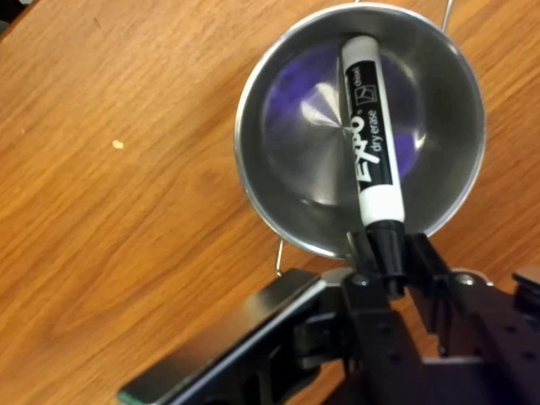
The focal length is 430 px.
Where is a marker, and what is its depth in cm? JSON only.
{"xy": [377, 172], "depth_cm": 16.8}
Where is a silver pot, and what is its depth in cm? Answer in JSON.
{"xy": [295, 159], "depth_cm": 20.9}
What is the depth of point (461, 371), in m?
0.090
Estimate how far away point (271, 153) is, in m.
0.202
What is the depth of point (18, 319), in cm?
24.8
